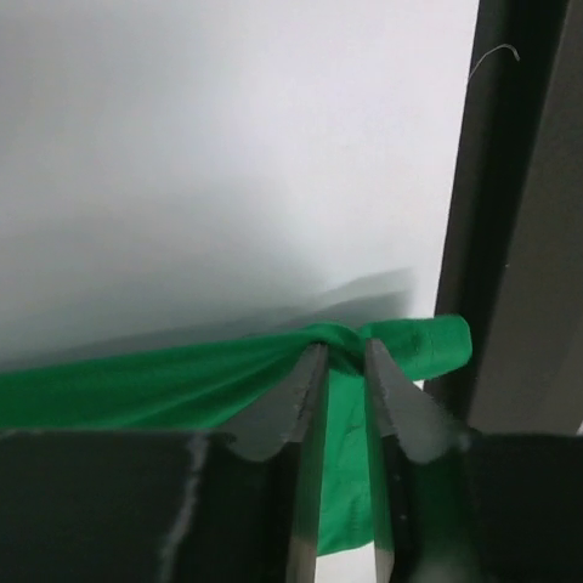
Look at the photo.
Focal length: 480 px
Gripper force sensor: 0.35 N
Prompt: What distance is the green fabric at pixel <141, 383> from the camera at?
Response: Depth: 144mm.

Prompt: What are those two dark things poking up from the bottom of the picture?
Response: The gripper's fingers

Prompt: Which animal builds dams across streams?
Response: The beaver

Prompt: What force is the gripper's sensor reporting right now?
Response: The gripper's force sensor reads 0.35 N.

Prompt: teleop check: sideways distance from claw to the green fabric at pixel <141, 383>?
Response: It's 61mm to the left.

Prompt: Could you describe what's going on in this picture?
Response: A dark two-fingered gripper is pinching a piece of green cloth, which has bunched up between its fingertips. The cloth lies over a plain white surface, with a dark edge running along the right side.

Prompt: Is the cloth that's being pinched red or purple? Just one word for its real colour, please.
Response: Green

